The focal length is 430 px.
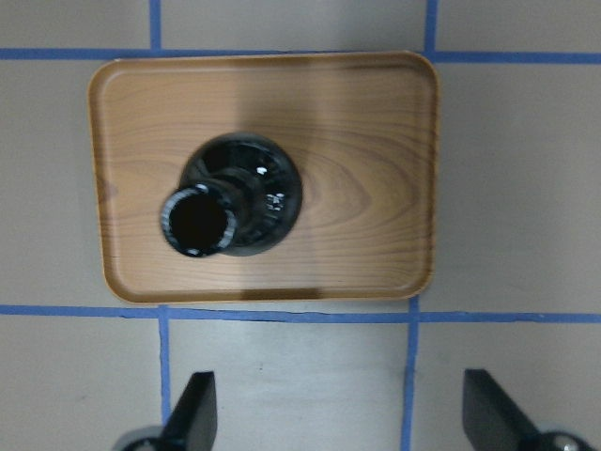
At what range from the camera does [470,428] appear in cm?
14.4

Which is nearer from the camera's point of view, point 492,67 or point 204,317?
point 492,67

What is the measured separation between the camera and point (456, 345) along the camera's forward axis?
426mm

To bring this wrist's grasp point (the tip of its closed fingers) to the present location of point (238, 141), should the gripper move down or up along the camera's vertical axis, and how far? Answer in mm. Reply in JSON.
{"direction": "up", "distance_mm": 115}

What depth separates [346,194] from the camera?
0.402 metres

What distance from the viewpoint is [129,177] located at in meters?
0.403

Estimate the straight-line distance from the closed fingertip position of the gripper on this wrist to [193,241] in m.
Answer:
0.109

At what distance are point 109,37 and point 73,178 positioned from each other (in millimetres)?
133

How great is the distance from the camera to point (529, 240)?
40.9cm

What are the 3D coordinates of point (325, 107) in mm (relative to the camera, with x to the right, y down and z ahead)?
(19, -105, 391)

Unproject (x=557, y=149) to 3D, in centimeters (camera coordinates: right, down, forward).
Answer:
(23.1, -6.8, 39.6)

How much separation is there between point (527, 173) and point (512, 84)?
0.268ft

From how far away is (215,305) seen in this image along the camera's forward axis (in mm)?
423

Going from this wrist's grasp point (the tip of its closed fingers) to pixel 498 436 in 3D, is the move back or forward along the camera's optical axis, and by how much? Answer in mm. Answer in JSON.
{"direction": "back", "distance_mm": 39}

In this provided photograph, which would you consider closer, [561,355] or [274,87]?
[274,87]

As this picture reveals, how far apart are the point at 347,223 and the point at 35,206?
11.69 inches

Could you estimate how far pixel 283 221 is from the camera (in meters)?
0.295

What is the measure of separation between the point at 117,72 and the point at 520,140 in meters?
0.369

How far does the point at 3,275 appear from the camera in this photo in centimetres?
42.3

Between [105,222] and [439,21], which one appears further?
[105,222]

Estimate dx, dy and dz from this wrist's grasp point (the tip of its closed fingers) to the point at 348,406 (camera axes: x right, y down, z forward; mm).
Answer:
(33, 125, 277)

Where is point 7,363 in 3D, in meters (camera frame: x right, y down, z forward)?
(-0.301, 0.140, 0.436)

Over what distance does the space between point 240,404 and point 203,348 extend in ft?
0.229

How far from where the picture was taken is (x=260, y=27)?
15.11 inches

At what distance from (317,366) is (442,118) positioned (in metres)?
0.265
